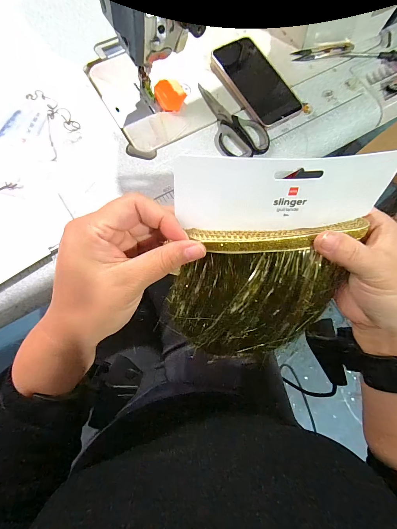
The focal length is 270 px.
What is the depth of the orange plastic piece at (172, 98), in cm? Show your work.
Endpoints: (153, 94), (187, 94)
Physical span ≈ 4.9 cm
Span in pixels = 187 − 153 = 34 px
Distance from the camera = focal length × physical span ÷ span in pixels = 270 × 4.9 ÷ 34 = 38.9 cm
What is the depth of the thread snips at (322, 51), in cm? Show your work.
Endpoints: (291, 55), (354, 46)
Physical span ≈ 10.4 cm
Span in pixels = √((354 − 291)² + (55 − 46)²) = 64 px
Distance from the camera = focal length × physical span ÷ span in pixels = 270 × 10.4 ÷ 64 = 43.9 cm
